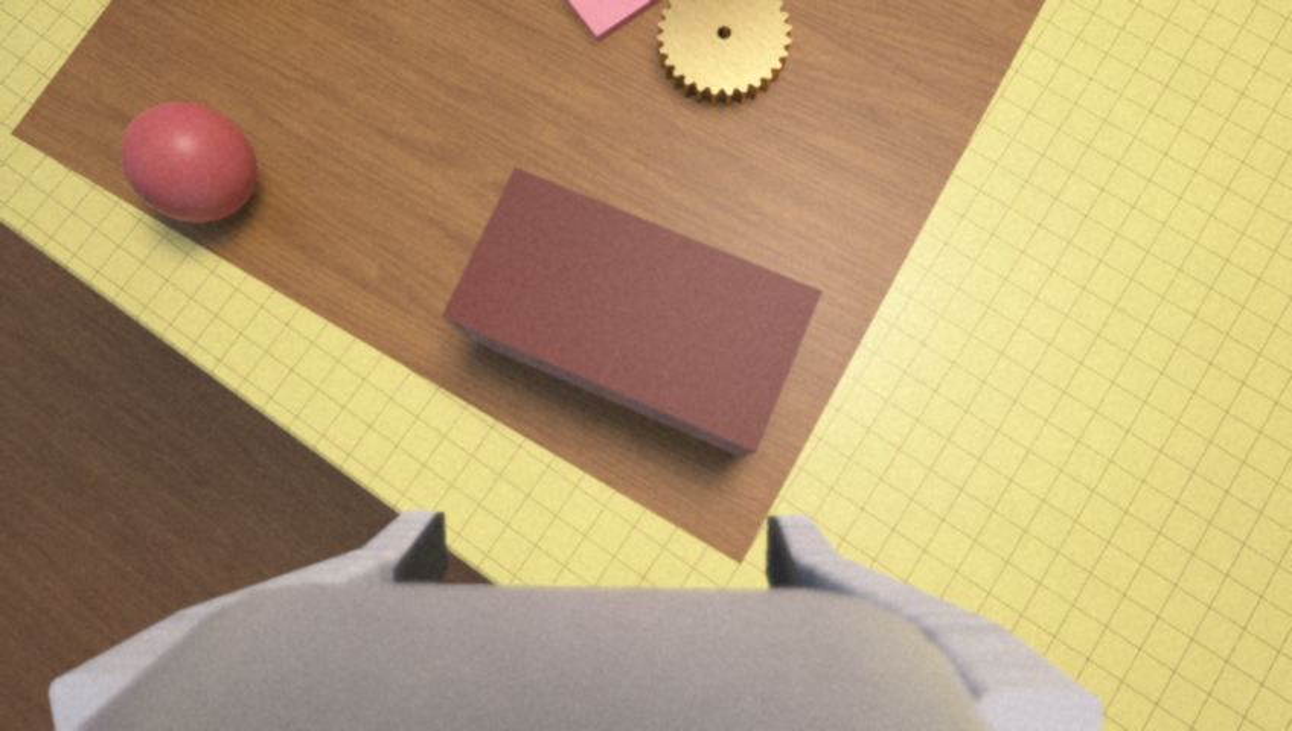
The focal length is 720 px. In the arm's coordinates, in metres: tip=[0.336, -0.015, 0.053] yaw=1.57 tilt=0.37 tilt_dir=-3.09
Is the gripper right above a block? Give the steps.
Block: at (633, 311)
Where the gripper would land: (636, 518)
Gap right in the picture ≈ 0.000 m
Gap up in the picture ≈ 0.067 m
Picture right, in the arm's axes = (cos(yaw), sin(yaw)) = (cos(1.57), sin(1.57)) = (0.001, 1.000)
Picture up, in the arm's axes = (-sin(yaw), cos(yaw)) = (-1.000, 0.001)
Move = gap right × picture right + gap up × picture up = 0.000 × (0.001, 1.000) + 0.067 × (-1.000, 0.001) = (-0.067, 0.000) m
Goal = tip + move = (0.336, -0.015) + (-0.067, 0.000) = (0.269, -0.015) m
Distance to move = √((-0.067)² + 0.000²) = 0.067 m
Lined up (within 0.02 m)? 0.067 ≥ 0.02, so no
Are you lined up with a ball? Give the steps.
Ball: at (188, 162)
Where the gripper would land: (636, 518)
Gap right in the picture ≈ -0.154 m
Gap up in the picture ≈ 0.121 m
Picture right, in the arm's axes = (cos(yaw), sin(yaw)) = (cos(1.57), sin(1.57)) = (0.001, 1.000)
Picture up, in the arm's axes = (-sin(yaw), cos(yaw)) = (-1.000, 0.001)
Move = gap right × picture right + gap up × picture up = -0.154 × (0.001, 1.000) + 0.121 × (-1.000, 0.001) = (-0.121, -0.154) m
Goal = tip + move = (0.336, -0.015) + (-0.121, -0.154) = (0.215, -0.169) m
Distance to move = √((-0.121)² + (-0.154)²) = 0.196 m
Lined up (within 0.02 m)? 0.196 ≥ 0.02, so no
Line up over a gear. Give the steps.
Gear: at (722, 47)
Where the gripper would land: (636, 518)
Gap right in the picture ≈ 0.032 m
Gap up in the picture ≈ 0.180 m
Picture right, in the arm's axes = (cos(yaw), sin(yaw)) = (cos(1.57), sin(1.57)) = (0.001, 1.000)
Picture up, in the arm's axes = (-sin(yaw), cos(yaw)) = (-1.000, 0.001)
Move = gap right × picture right + gap up × picture up = 0.032 × (0.001, 1.000) + 0.180 × (-1.000, 0.001) = (-0.180, 0.032) m
Goal = tip + move = (0.336, -0.015) + (-0.180, 0.032) = (0.156, 0.017) m
Distance to move = √((-0.180)² + 0.032²) = 0.183 m
Lined up before moving (within 0.02 m)? 0.183 ≥ 0.02, so no
